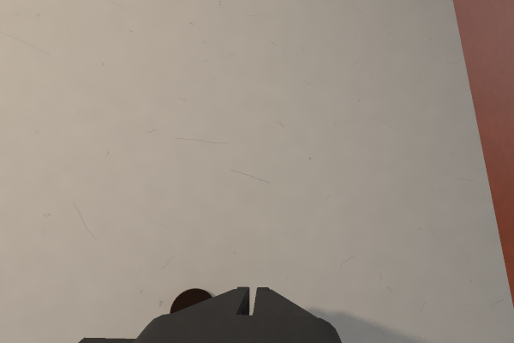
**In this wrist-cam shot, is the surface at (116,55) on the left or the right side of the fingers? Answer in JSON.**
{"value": "left"}

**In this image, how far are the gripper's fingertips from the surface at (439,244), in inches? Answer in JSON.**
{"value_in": 8}

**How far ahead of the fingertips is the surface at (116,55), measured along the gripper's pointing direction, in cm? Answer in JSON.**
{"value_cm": 4}

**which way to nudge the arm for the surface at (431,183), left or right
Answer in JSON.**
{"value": "right"}

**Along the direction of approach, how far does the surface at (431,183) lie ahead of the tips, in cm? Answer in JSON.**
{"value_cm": 12}

